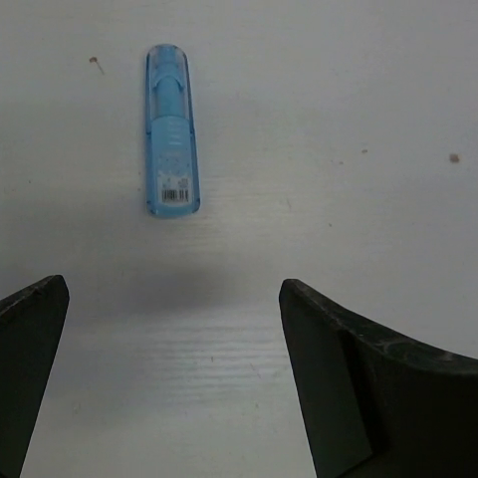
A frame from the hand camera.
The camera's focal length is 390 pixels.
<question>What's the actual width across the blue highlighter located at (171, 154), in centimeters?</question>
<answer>2.4 centimeters.</answer>
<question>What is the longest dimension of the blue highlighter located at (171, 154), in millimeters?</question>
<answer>85 millimeters.</answer>
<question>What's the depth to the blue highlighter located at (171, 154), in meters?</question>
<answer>0.191 meters.</answer>
